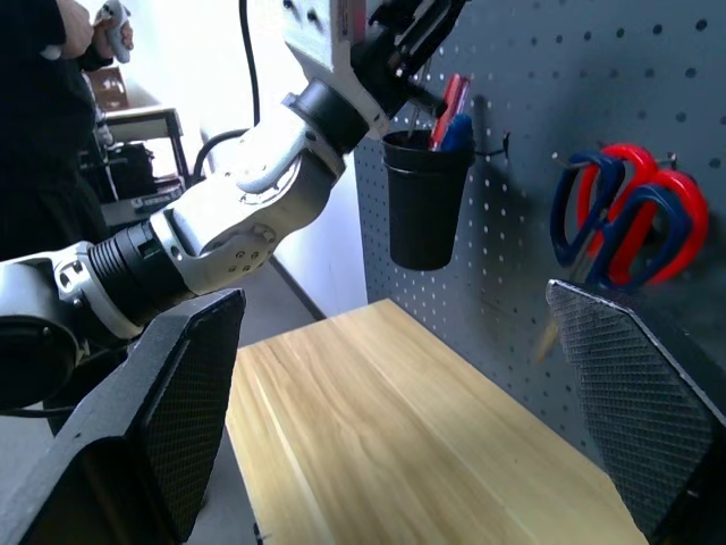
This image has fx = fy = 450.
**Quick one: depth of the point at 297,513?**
Approximately 40.0cm.

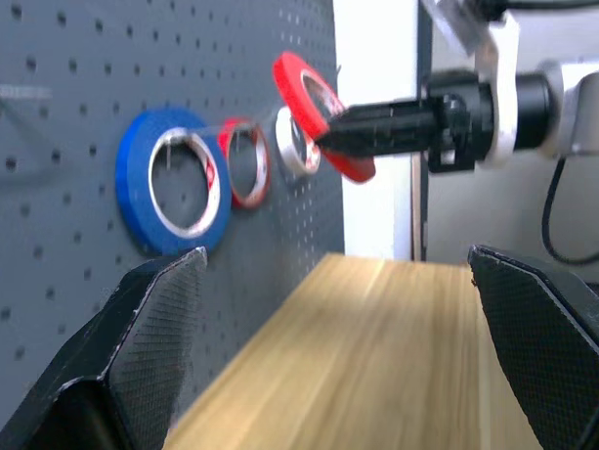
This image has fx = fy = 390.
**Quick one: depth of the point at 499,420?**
Approximately 31.3cm.

